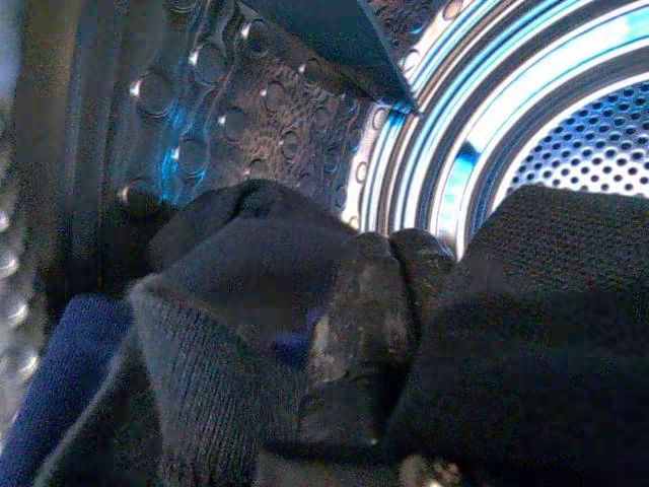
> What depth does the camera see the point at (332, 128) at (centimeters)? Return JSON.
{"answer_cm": 40.1}
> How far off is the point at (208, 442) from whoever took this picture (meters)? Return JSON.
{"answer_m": 0.060}
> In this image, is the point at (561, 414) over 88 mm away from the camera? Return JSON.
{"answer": false}
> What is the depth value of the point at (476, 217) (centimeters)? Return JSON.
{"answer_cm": 48.5}
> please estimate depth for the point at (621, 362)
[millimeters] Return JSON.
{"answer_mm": 58}
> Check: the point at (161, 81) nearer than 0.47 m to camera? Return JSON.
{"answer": true}
